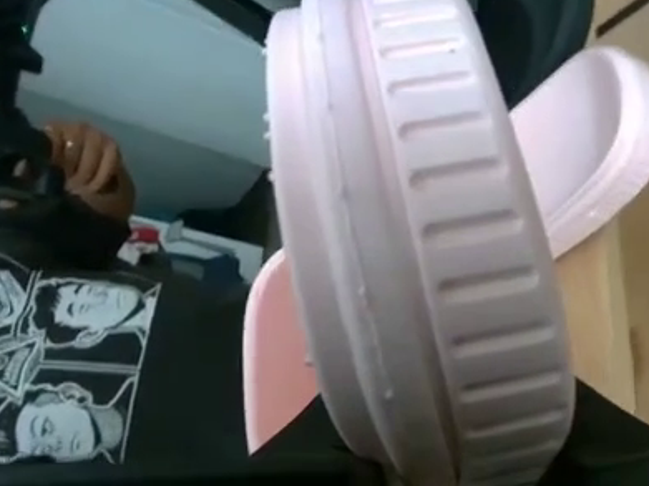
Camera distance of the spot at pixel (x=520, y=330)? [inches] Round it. 2 inches
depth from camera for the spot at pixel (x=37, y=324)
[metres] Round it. 0.70 metres
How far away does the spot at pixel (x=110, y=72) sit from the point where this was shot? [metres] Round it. 3.40 metres
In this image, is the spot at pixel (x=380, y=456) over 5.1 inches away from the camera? no
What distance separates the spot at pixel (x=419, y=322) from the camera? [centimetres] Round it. 6 centimetres
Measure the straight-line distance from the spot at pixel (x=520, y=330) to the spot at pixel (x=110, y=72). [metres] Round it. 3.72 metres
